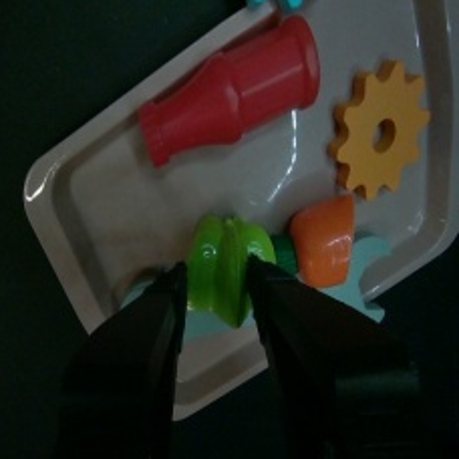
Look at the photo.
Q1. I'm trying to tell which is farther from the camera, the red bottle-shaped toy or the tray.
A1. the tray

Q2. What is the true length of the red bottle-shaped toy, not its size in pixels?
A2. 7.5 cm

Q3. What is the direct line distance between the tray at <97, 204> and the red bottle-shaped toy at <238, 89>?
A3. 8.3 cm

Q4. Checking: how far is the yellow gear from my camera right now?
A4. 17.4 cm

